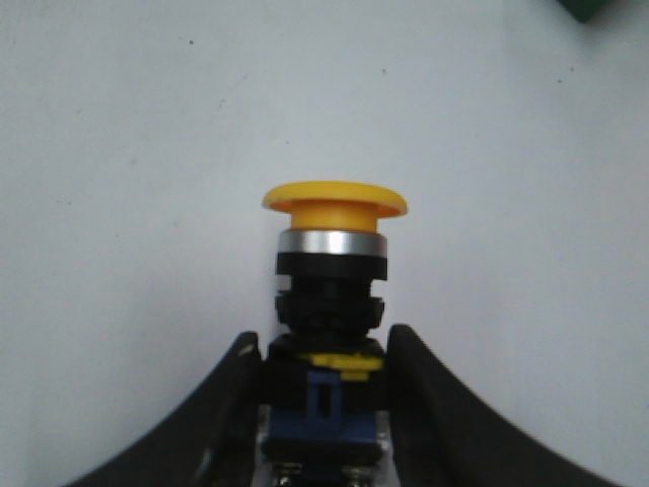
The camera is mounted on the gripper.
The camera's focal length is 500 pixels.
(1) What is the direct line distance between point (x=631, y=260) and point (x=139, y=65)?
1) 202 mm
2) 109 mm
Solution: 1
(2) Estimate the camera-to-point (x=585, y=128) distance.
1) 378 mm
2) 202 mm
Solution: 2
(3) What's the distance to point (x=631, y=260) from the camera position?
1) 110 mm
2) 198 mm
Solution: 2
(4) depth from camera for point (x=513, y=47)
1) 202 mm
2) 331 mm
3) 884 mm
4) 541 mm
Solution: 1
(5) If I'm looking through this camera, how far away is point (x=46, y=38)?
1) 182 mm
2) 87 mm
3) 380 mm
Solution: 1
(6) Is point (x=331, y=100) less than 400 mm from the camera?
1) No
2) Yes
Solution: 2
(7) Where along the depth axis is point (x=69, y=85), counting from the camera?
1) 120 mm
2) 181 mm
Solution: 2
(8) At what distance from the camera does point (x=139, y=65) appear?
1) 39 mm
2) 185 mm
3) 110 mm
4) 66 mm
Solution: 2
